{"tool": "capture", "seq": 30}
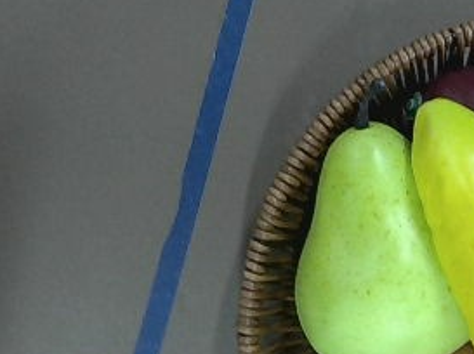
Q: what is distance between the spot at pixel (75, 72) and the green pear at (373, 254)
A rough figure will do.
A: approximately 141mm
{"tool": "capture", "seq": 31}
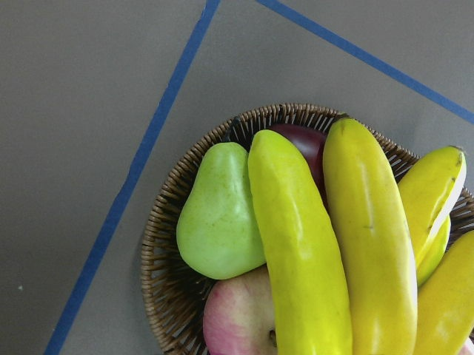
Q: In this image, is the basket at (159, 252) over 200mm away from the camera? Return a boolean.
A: true
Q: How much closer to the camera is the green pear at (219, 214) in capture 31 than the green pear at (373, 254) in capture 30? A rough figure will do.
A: 65mm
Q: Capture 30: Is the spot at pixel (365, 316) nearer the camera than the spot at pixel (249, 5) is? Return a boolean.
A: true
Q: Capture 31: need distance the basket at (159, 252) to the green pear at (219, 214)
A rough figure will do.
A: approximately 61mm
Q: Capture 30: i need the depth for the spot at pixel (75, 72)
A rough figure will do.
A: approximately 327mm
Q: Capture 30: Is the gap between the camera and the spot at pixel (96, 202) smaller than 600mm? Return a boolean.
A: true
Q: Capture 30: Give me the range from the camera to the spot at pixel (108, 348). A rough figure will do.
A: approximately 339mm
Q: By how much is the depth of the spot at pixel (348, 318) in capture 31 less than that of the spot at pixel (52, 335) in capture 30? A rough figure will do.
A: 156mm
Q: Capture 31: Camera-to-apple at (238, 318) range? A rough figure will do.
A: approximately 212mm
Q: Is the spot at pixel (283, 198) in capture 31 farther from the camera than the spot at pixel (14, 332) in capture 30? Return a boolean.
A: false
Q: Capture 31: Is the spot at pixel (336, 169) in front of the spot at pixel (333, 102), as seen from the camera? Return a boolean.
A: true
